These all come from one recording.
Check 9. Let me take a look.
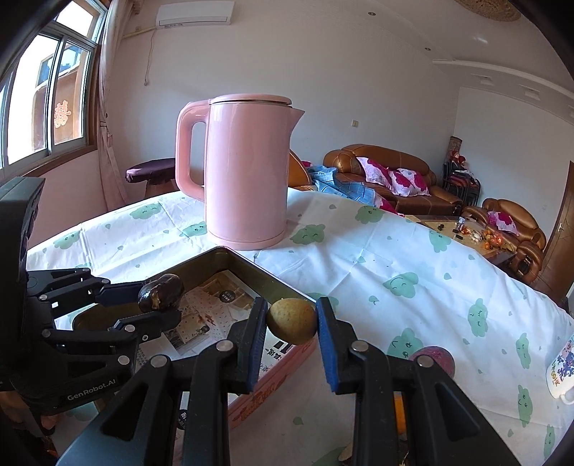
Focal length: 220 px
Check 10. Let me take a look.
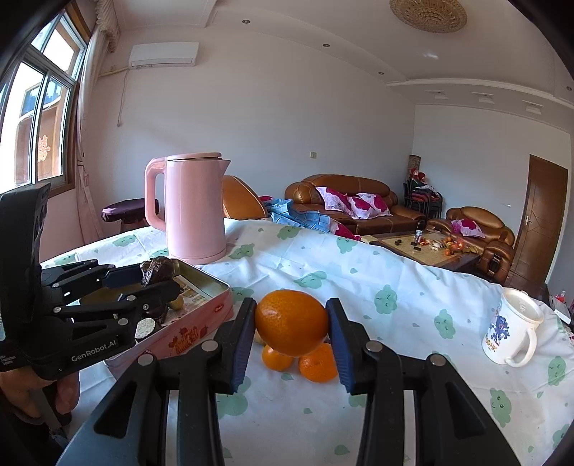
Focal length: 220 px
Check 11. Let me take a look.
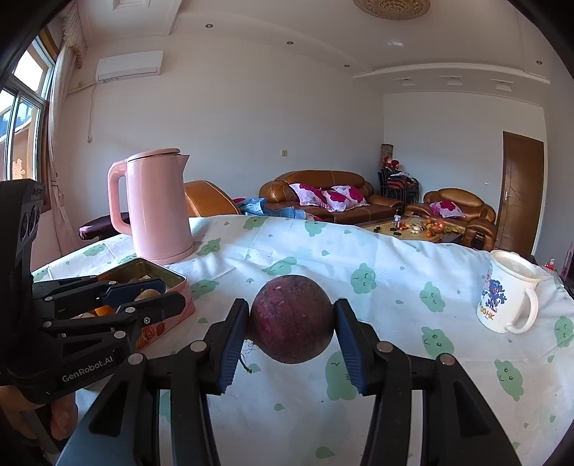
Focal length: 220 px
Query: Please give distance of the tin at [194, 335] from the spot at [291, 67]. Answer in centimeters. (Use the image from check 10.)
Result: 318.5 centimetres.
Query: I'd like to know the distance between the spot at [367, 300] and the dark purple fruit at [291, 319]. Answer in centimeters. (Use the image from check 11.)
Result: 23.0 centimetres.
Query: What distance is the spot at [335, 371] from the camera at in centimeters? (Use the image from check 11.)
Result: 18.2 centimetres.
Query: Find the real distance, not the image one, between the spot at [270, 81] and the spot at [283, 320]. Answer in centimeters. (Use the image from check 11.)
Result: 323.4 centimetres.
